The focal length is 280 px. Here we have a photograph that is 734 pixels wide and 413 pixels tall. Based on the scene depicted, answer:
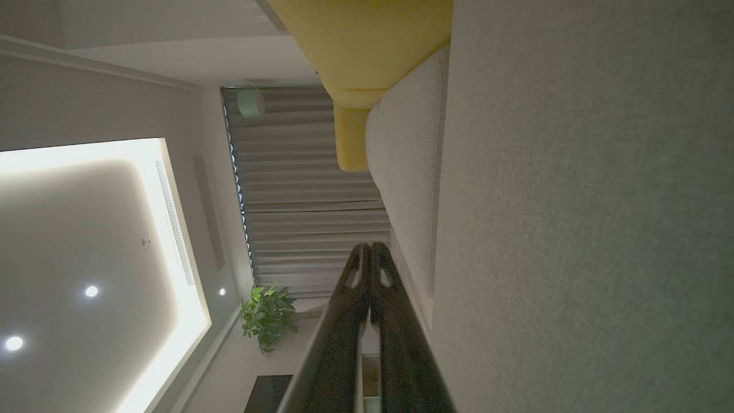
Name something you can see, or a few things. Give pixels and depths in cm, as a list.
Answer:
- cushion [584, 229]: 13.8 cm

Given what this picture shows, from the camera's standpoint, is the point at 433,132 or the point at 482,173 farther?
the point at 433,132

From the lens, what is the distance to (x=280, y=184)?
3761 mm

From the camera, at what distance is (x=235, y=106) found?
3.430 metres

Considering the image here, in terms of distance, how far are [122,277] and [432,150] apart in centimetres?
290.6

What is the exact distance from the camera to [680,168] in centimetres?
9.5

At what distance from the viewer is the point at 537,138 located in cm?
17.0

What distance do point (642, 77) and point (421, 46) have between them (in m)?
0.645

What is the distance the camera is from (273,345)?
134.60 inches

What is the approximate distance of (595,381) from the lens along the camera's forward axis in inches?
5.25

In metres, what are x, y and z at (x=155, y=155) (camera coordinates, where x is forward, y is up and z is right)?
(2.668, 0.711, -2.040)

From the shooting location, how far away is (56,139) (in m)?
1.734

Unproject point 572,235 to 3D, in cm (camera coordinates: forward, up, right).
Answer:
(14.6, -0.3, 10.7)

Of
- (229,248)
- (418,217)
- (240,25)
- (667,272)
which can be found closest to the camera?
(667,272)

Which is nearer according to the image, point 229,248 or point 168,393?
point 168,393

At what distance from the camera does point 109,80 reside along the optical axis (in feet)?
6.974

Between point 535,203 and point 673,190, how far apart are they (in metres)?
0.077
